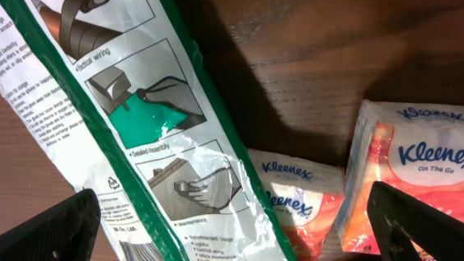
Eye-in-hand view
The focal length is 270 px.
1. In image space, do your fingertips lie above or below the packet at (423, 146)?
Below.
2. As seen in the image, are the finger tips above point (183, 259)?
Yes.
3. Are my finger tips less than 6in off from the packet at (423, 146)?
Yes.
